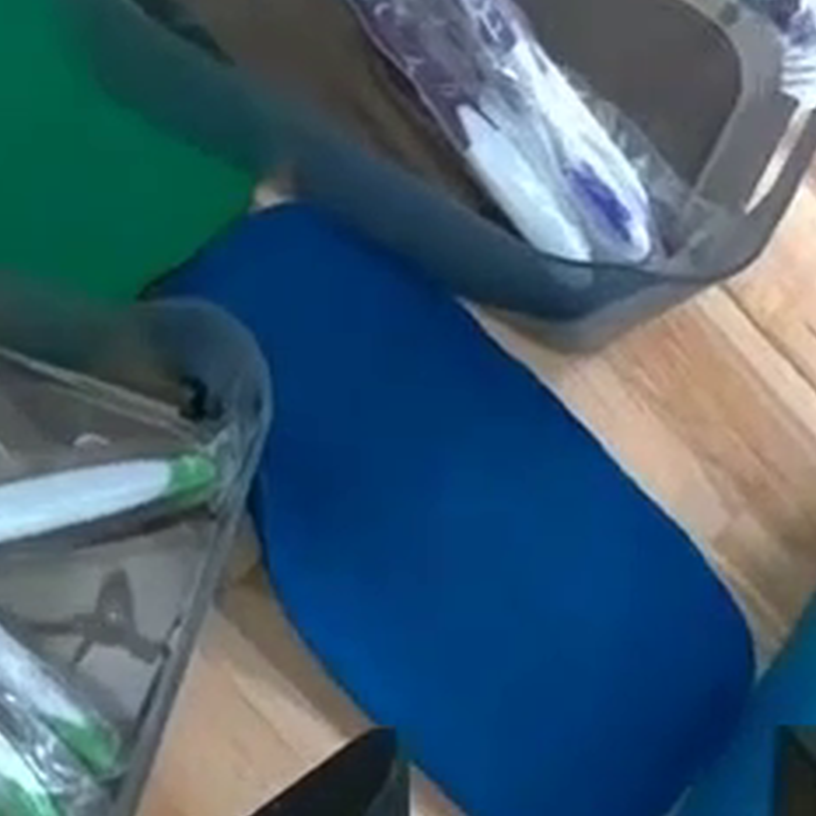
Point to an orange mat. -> I can't tell, because I don't see any orange mat.
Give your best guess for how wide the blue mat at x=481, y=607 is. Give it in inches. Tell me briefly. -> Something like 4 inches.
